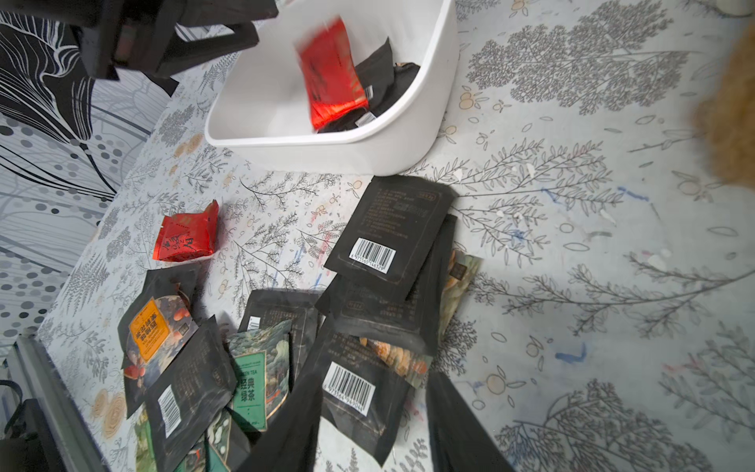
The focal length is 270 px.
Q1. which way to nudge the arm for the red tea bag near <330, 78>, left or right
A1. left

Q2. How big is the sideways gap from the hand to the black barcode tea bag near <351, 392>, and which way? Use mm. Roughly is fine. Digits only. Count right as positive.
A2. -15

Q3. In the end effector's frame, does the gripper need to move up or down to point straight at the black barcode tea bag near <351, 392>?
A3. down

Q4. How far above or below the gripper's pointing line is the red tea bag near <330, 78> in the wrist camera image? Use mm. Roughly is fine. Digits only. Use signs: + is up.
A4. 101

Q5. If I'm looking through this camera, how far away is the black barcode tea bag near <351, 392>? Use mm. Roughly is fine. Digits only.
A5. 165

